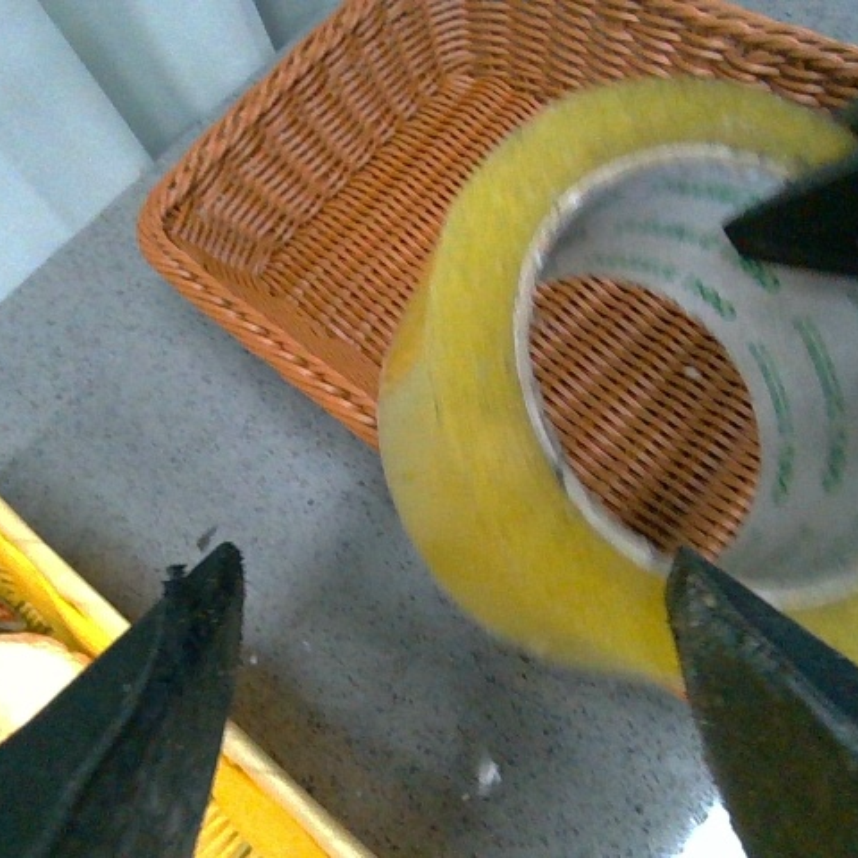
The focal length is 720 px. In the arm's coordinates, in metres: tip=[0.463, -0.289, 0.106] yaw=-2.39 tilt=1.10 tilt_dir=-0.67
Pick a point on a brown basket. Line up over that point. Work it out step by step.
Brown basket: at (294, 224)
Where the gripper would land: (542, 760)
Gap right in the picture ~ -0.098 m
Gap up in the picture ~ 0.254 m
Picture right, in the arm's axes = (cos(yaw), sin(yaw)) = (cos(-2.39), sin(-2.39)) = (-0.731, -0.683)
Picture up, in the arm's axes = (-sin(yaw), cos(yaw)) = (0.683, -0.731)
Move = gap right * picture right + gap up * picture up = -0.098 * (-0.731, -0.683) + 0.254 * (0.683, -0.731) = (0.245, -0.119) m
Target = tip + move = (0.463, -0.289) + (0.245, -0.119) = (0.708, -0.408) m
Distance to move = sqrt(0.245**2 + (-0.119)**2) = 0.272 m
Lined up to begin with (within 0.02 m)? 0.272 >= 0.02, so no
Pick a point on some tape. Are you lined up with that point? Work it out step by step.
Tape: at (615, 192)
Where the gripper would land: (542, 760)
Gap right in the picture ~ 0.034 m
Gap up in the picture ~ 0.071 m
Picture right, in the arm's axes = (cos(yaw), sin(yaw)) = (cos(-2.39), sin(-2.39)) = (-0.731, -0.683)
Picture up, in the arm's axes = (-sin(yaw), cos(yaw)) = (0.683, -0.731)
Move = gap right * picture right + gap up * picture up = 0.034 * (-0.731, -0.683) + 0.071 * (0.683, -0.731) = (0.024, -0.075) m
Target = tip + move = (0.463, -0.289) + (0.024, -0.075) = (0.487, -0.364) m
Distance to move = sqrt(0.024**2 + (-0.075)**2) = 0.079 m
Lined up (within 0.02 m)? 0.079 >= 0.02, so no
